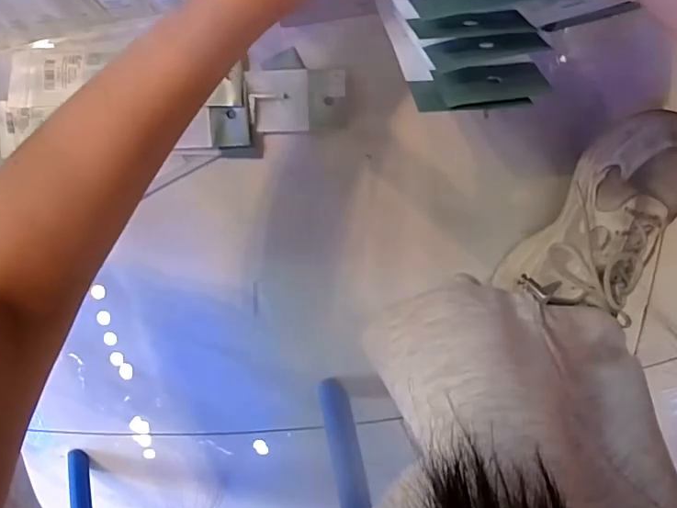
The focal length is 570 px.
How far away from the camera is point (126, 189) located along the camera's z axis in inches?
9.87

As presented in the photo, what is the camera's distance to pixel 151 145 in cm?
25.4

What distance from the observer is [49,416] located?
57.1 centimetres

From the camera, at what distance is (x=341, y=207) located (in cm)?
47.6

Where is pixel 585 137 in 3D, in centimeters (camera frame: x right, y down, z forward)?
(22.0, -9.8, 46.0)

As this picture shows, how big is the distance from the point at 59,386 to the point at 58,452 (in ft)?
0.33

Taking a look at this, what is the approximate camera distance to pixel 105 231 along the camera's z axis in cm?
24.8

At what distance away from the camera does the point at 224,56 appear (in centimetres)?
26.2

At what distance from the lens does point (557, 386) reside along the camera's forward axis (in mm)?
283

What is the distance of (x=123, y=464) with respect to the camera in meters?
0.59

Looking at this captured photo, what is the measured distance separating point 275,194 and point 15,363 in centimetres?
29.0

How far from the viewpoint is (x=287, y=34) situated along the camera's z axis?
0.41m

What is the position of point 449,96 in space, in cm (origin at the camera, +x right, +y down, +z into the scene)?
(5.2, -7.3, 25.4)

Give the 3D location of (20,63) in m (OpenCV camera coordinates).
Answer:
(-0.258, -0.145, 0.384)
